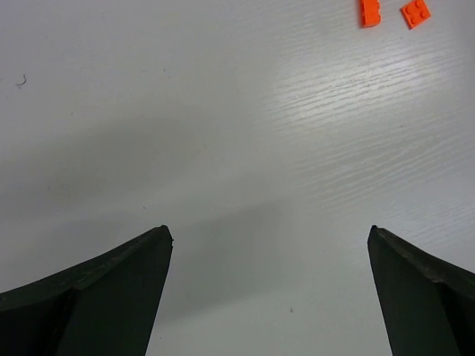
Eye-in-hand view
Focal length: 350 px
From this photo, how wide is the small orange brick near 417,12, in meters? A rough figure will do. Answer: Around 0.02 m, I'd say.
